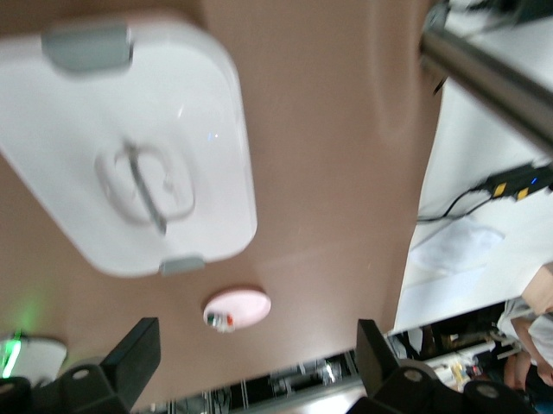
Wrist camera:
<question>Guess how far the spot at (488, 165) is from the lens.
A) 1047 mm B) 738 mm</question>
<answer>B</answer>
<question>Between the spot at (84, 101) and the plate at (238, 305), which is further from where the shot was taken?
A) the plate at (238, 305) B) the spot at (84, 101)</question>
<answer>A</answer>
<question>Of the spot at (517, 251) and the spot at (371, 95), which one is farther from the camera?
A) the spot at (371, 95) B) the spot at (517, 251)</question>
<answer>B</answer>
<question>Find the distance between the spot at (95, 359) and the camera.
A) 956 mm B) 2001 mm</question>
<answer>A</answer>
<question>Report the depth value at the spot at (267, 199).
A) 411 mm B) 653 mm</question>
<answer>B</answer>
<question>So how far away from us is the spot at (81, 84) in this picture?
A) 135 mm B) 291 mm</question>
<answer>B</answer>
